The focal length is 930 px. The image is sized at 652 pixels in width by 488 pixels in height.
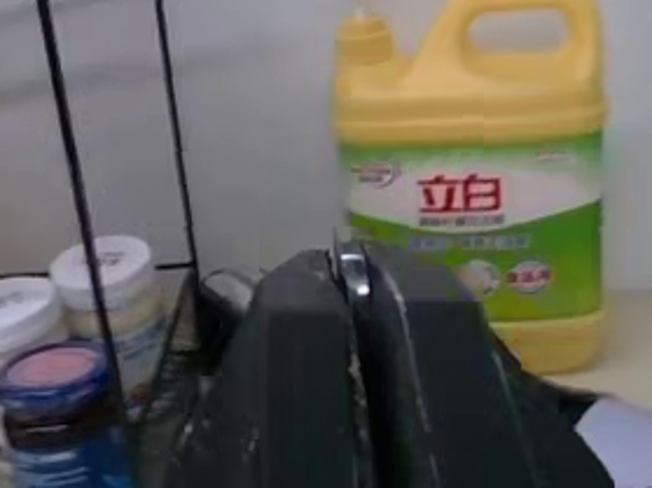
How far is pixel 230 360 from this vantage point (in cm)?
7.9

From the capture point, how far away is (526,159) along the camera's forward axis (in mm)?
489

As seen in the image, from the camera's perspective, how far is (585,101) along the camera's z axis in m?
0.482

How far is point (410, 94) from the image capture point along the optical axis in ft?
1.607

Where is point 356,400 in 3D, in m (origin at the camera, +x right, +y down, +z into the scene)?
(0.002, 0.013, 0.076)

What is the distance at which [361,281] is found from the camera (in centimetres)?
9.0

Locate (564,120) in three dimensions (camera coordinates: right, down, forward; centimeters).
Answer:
(12.3, -6.5, 48.3)

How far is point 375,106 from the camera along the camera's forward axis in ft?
1.624

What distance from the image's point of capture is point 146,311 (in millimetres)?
494

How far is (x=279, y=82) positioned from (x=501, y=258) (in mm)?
181

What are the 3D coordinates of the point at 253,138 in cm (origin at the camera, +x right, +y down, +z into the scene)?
(-4.7, -6.9, 59.2)

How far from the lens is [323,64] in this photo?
0.576 meters

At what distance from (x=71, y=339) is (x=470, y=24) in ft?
0.891

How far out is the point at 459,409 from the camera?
0.070 m
